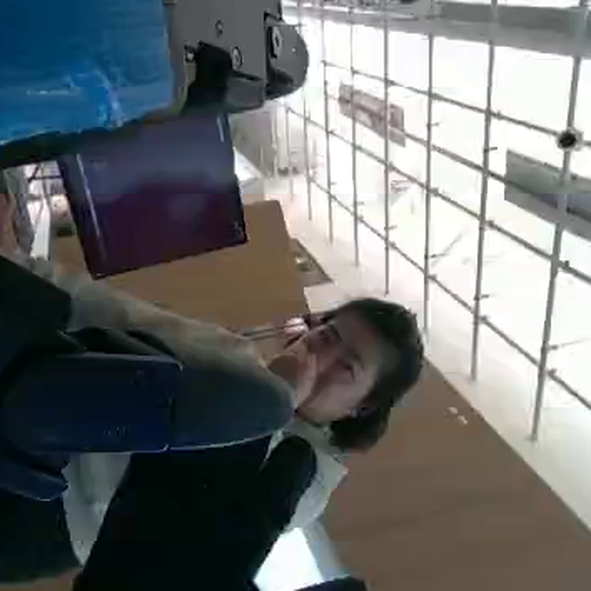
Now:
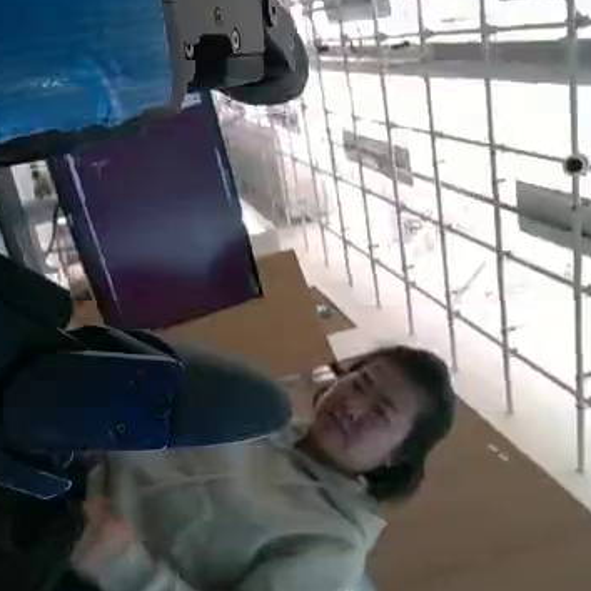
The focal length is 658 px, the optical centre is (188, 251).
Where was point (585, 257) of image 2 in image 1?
[565, 233]
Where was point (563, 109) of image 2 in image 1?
[564, 81]
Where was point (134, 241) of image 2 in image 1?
[120, 176]
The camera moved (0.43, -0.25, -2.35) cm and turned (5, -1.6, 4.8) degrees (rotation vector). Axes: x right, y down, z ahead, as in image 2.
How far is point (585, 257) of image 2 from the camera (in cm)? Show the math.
In image 1: (565, 233)
Lens distortion: small
Without the rotation = (565, 233) rotated by (-5, 1.6, -4.8) degrees = (589, 258)
Disparity in x = 589 - 585 = 4 px, too small to triangulate
Depth by eye ≈ 302.5 cm
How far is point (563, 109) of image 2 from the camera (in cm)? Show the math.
In image 1: (564, 81)
Lens distortion: small
Without the rotation = (564, 81) rotated by (-5, 1.6, -4.8) degrees = (567, 108)
Disparity in x = 567 - 563 = 4 px, too small to triangulate
Depth by eye ≈ 292.7 cm
